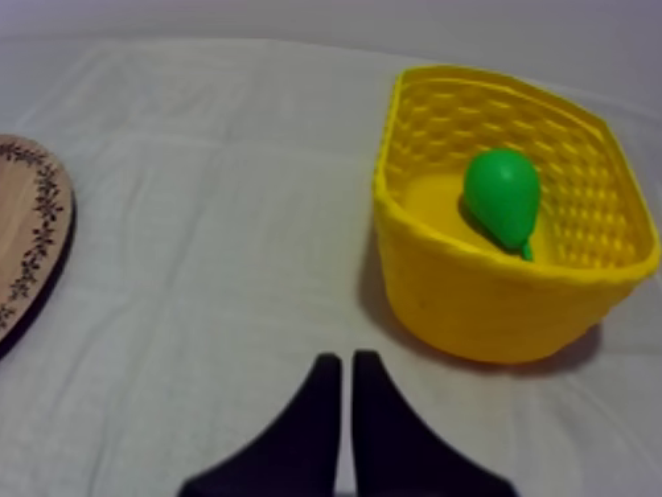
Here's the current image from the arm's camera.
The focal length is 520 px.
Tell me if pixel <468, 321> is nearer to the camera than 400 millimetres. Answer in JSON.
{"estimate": true}
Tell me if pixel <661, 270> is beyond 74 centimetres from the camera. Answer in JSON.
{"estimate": false}
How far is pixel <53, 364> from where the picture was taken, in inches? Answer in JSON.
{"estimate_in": 11}
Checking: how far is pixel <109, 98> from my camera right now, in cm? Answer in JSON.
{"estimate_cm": 49}
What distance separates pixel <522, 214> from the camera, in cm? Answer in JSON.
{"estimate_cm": 37}
